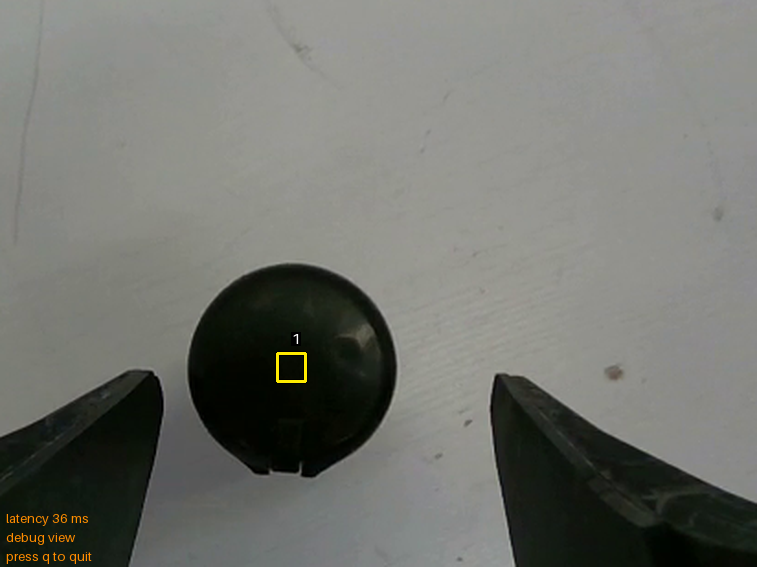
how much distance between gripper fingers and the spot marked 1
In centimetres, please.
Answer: 1.5 cm
